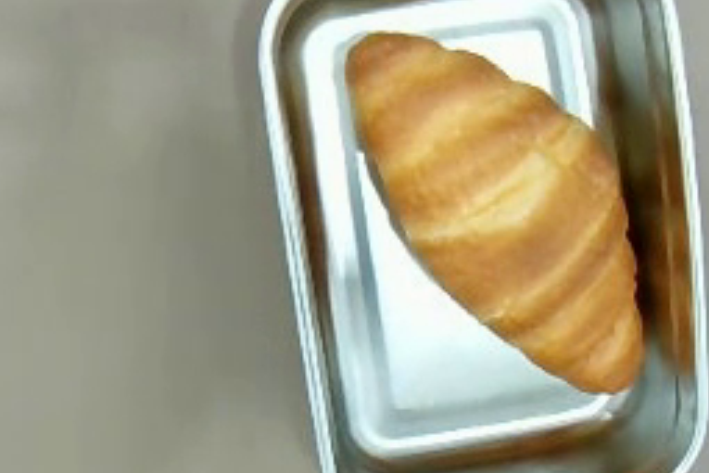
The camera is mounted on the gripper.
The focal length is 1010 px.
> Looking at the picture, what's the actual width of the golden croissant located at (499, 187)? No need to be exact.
0.07 meters
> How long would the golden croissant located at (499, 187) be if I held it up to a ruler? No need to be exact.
0.13 meters
